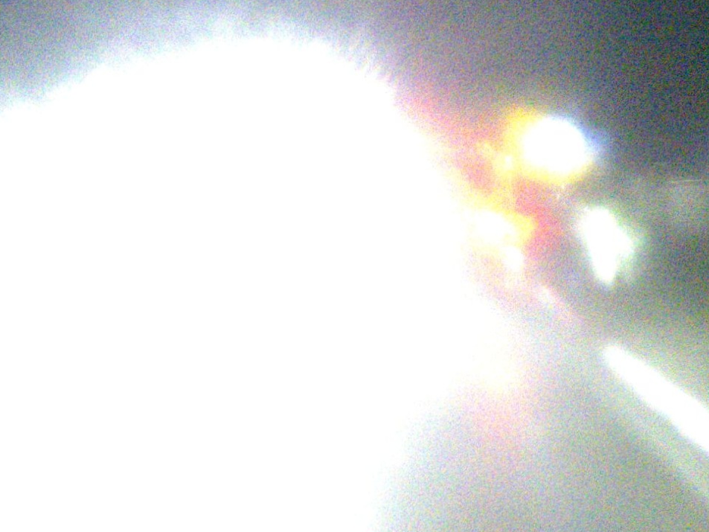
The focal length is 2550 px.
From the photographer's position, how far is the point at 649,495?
1139cm

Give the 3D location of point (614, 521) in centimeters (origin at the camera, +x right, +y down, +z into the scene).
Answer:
(111, 109, 1087)

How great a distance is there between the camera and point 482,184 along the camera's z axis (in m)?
26.4

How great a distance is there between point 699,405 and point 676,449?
288cm

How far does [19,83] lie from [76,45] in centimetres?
209

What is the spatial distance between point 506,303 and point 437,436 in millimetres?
12336

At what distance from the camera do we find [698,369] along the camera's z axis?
1718 centimetres

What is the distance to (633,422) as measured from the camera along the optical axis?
14.5 metres

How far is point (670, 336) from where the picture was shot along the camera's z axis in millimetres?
19583

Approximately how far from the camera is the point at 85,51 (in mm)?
77623

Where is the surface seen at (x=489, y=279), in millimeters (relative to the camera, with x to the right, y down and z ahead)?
(1405, 140, 26371)

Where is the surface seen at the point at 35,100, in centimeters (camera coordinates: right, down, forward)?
(-968, -501, 7771)

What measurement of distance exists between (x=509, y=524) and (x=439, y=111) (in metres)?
16.1

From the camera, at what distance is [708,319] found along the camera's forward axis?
20399 mm

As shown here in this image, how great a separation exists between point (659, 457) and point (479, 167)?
13746 mm

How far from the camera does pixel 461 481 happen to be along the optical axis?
1242 cm

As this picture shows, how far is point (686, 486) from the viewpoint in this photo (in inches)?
458
